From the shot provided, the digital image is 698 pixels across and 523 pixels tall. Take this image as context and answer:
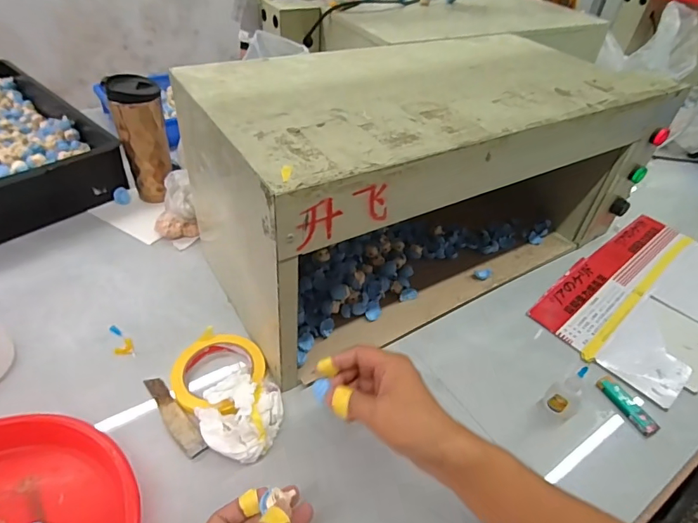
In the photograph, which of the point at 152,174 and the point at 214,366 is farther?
the point at 152,174

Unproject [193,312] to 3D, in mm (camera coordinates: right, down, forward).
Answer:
(-211, 70, 610)

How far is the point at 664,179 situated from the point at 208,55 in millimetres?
1904

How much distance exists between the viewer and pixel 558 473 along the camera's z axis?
1.659ft

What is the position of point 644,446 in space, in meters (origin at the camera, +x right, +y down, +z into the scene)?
(0.342, 0.214, 0.500)

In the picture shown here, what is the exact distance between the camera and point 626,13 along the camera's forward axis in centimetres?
125.4

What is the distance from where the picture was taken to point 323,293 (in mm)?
599

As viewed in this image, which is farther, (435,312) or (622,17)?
(622,17)

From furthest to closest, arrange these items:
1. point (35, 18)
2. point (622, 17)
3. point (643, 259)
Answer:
point (35, 18) → point (622, 17) → point (643, 259)

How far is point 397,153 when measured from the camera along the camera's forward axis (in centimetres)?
40.8

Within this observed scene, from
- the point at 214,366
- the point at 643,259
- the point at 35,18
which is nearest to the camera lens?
the point at 214,366

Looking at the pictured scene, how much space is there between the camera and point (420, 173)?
0.416 metres

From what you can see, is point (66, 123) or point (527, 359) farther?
point (66, 123)

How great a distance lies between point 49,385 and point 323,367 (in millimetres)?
324

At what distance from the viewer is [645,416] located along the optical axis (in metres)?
0.516

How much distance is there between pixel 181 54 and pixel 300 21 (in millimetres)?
1504

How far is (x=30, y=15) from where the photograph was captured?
1676 millimetres

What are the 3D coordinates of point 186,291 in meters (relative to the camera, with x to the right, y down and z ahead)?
(-0.230, 0.042, 0.636)

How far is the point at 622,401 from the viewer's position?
1.758 feet

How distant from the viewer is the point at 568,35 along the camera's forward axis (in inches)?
32.37

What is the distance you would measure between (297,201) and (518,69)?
1.468 feet

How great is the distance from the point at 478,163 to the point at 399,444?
0.947ft

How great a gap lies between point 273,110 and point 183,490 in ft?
1.271
